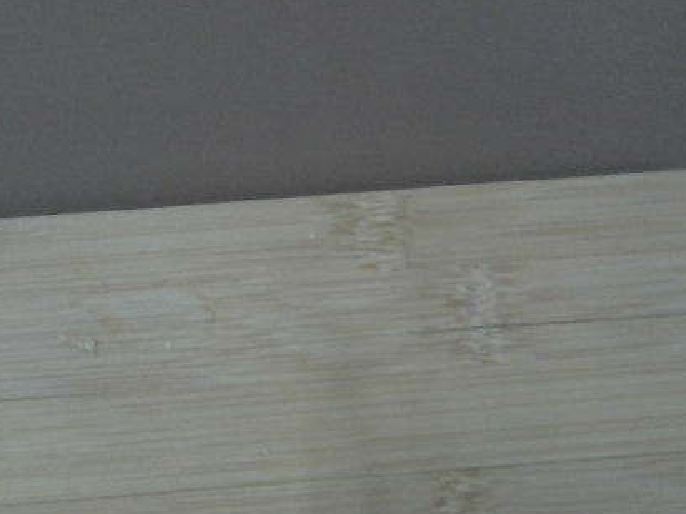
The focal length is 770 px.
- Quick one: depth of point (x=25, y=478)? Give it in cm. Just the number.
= 16.4
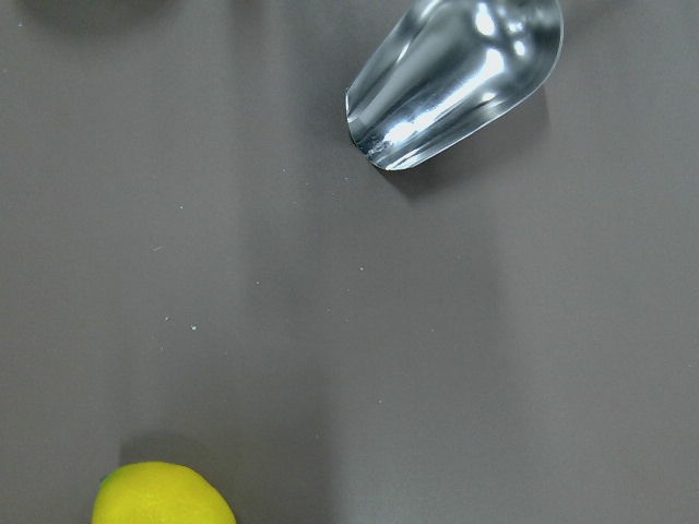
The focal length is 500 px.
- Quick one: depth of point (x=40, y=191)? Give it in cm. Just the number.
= 35.2
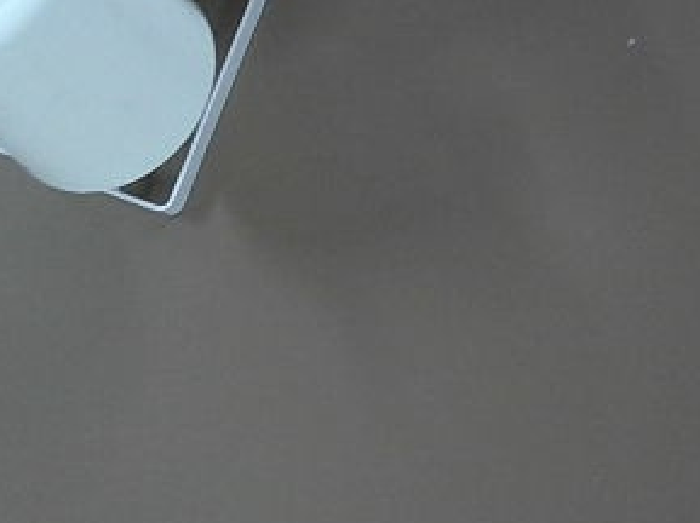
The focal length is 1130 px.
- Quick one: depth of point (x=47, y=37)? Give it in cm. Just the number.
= 29.5
